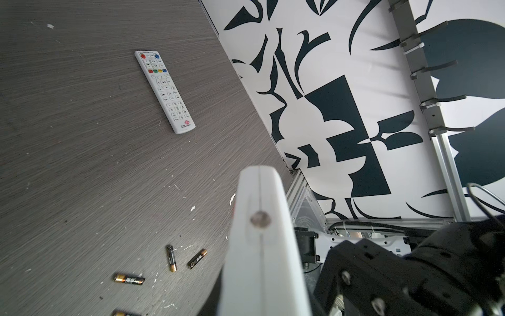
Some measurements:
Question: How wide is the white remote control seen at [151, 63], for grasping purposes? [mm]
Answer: 47 millimetres

